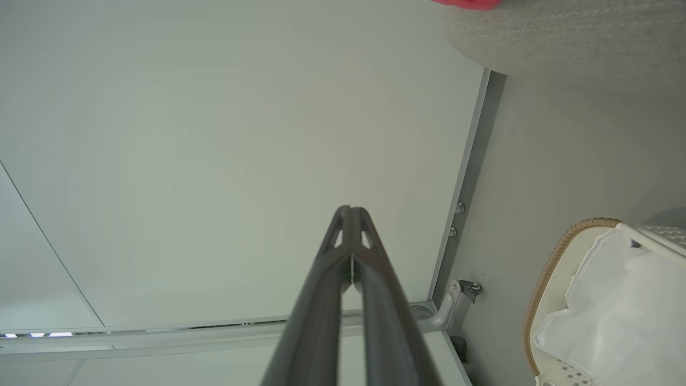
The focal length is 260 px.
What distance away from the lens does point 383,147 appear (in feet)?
2.211

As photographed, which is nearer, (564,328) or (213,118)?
(564,328)

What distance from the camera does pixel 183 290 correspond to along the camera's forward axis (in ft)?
2.658

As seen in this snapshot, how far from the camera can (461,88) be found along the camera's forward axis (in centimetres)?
62.4

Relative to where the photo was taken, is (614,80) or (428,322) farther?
(428,322)

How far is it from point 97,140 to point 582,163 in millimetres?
988

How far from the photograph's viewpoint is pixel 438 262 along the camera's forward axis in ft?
2.953

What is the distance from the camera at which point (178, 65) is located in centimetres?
52.6

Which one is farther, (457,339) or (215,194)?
(457,339)

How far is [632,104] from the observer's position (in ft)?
1.239

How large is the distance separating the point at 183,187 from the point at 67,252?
15.91 inches

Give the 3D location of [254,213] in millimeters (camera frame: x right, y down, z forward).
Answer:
(-237, 56, 711)

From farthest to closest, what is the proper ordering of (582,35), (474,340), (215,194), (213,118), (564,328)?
1. (474,340)
2. (215,194)
3. (213,118)
4. (564,328)
5. (582,35)

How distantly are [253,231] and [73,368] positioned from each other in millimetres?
668

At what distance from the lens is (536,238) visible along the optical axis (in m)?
0.574

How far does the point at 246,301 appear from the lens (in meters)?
0.866

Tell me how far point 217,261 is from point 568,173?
2.879ft

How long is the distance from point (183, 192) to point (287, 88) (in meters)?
0.368

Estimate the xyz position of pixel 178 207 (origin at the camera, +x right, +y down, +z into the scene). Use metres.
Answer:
(-0.421, 0.036, 0.671)

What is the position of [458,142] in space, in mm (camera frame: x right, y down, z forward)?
(306, -134, 692)

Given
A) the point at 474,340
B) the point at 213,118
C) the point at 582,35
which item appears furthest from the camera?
the point at 474,340

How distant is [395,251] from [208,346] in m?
0.653

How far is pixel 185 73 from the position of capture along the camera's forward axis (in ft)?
1.755
